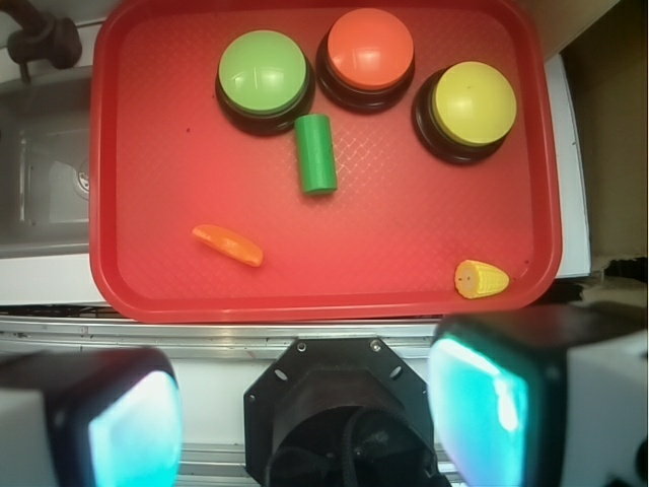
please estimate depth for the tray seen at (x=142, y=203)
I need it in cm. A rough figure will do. It's 29 cm away.
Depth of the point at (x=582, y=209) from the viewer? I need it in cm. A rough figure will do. Looks like 30 cm.
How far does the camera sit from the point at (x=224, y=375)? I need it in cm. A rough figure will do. 29 cm, roughly.
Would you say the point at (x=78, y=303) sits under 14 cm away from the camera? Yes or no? no
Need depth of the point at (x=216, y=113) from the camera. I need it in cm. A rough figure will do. Approximately 29 cm.
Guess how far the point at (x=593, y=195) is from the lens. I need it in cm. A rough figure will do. It's 29 cm away.
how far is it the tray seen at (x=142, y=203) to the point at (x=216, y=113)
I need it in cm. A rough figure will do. Around 10 cm, point to point.
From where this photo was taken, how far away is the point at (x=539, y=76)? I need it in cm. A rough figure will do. The camera is 28 cm from the point at (x=539, y=76).
